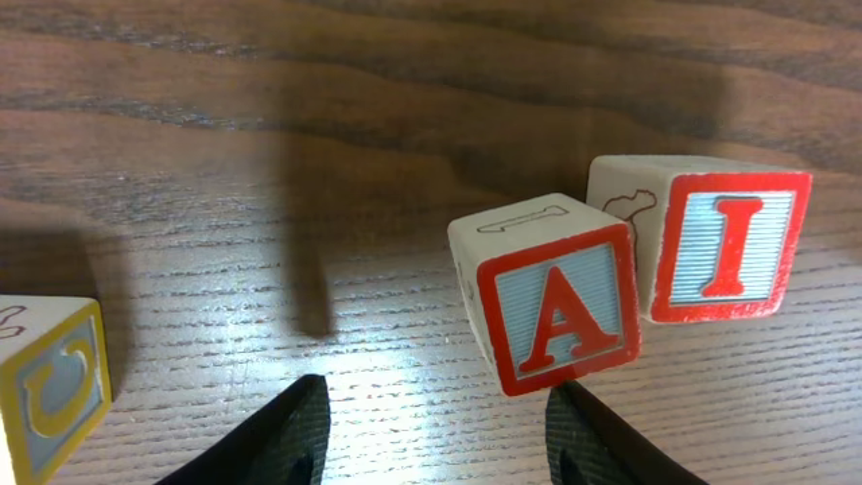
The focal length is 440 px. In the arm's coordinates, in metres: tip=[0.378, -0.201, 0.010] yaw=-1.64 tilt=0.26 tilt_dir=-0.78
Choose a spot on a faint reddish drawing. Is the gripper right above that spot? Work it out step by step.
Faint reddish drawing: at (14, 310)
Spot straight below the gripper: (417, 353)
Offset right in the picture ≈ -0.085 m
Offset up in the picture ≈ 0.020 m
Picture right, in the arm's axes = (cos(yaw), sin(yaw)) = (cos(-1.64), sin(-1.64)) = (-0.069, -0.998)
Picture up, in the arm's axes = (-sin(yaw), cos(yaw)) = (0.998, -0.069)
Move = offset right × picture right + offset up × picture up = -0.085 × (-0.069, -0.998) + 0.020 × (0.998, -0.069) = (0.026, 0.083) m
Target = tip + move = (0.378, -0.201) + (0.026, 0.083) = (0.404, -0.118) m
Length of the move = √(0.026² + 0.083²) = 0.087 m
Lined up (within 0.02 m)? 0.087 ≥ 0.02, so no
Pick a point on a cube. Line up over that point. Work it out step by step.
Cube: at (55, 396)
Spot straight below the gripper: (417, 353)
Offset right in the picture ≈ -0.074 m
Offset up in the picture ≈ 0.006 m, after correcting for the viewing angle (in raw pixels, the point is below the landing spot)
Picture right, in the arm's axes = (cos(yaw), sin(yaw)) = (cos(-1.64), sin(-1.64)) = (-0.069, -0.998)
Picture up, in the arm's axes = (-sin(yaw), cos(yaw)) = (0.998, -0.069)
Move = offset right × picture right + offset up × picture up = -0.074 × (-0.069, -0.998) + 0.006 × (0.998, -0.069) = (0.011, 0.073) m
Target = tip + move = (0.378, -0.201) + (0.011, 0.073) = (0.389, -0.128) m
Length of the move = √(0.011² + 0.073²) = 0.074 m
Already lined up (within 0.02 m)? 0.074 ≥ 0.02, so no
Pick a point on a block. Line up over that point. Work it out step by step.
Block: at (543, 256)
Spot straight below the gripper: (417, 353)
Offset right in the picture ≈ 0.019 m
Offset up in the picture ≈ 0.034 m
Picture right, in the arm's axes = (cos(yaw), sin(yaw)) = (cos(-1.64), sin(-1.64)) = (-0.069, -0.998)
Picture up, in the arm's axes = (-sin(yaw), cos(yaw)) = (0.998, -0.069)
Move = offset right × picture right + offset up × picture up = 0.019 × (-0.069, -0.998) + 0.034 × (0.998, -0.069) = (0.033, -0.021) m
Target = tip + move = (0.378, -0.201) + (0.033, -0.021) = (0.411, -0.222) m
Length of the move = √(0.033² + (-0.021)²) = 0.039 m
Already lined up (within 0.02 m)? 0.039 ≥ 0.02, so no
